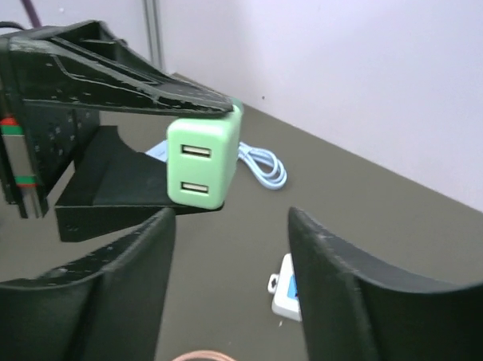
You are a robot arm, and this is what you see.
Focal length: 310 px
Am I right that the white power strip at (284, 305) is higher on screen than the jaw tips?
no

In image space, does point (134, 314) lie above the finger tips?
no

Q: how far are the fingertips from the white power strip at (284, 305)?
~28.8 centimeters

